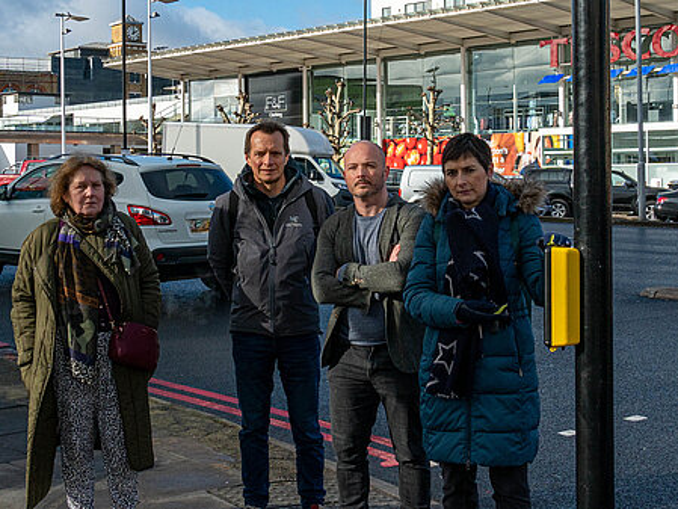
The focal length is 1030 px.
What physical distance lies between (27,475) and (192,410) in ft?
7.96

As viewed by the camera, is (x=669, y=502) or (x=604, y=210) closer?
(x=604, y=210)

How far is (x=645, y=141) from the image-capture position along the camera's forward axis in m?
42.9

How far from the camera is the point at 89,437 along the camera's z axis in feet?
14.8

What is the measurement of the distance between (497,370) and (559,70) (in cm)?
4798

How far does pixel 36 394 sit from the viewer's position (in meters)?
4.40

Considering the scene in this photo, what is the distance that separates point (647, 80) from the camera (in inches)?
1866

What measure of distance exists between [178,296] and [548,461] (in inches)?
316

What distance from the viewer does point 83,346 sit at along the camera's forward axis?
4344mm

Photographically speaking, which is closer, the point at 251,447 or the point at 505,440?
the point at 505,440

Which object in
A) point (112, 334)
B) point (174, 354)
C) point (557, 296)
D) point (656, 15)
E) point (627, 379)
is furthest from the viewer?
point (656, 15)

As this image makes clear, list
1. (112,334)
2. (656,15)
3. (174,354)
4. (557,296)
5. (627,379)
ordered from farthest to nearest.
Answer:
(656,15) → (174,354) → (627,379) → (112,334) → (557,296)

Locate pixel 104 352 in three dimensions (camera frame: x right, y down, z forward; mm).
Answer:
(-1015, 426, 4435)

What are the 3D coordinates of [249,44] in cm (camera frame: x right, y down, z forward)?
(-499, -1175, 5739)

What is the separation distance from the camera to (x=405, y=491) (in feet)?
13.8

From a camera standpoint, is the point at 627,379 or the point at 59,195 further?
the point at 627,379

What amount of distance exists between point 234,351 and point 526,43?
49248 millimetres

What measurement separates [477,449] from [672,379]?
4.50 metres

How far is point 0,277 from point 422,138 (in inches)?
1676

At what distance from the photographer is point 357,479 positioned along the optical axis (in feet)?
14.2

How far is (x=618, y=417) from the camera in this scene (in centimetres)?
663

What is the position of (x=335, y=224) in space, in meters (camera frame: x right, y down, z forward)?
(-0.01, -0.13, 4.41)

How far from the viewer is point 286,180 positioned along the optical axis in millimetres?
4820
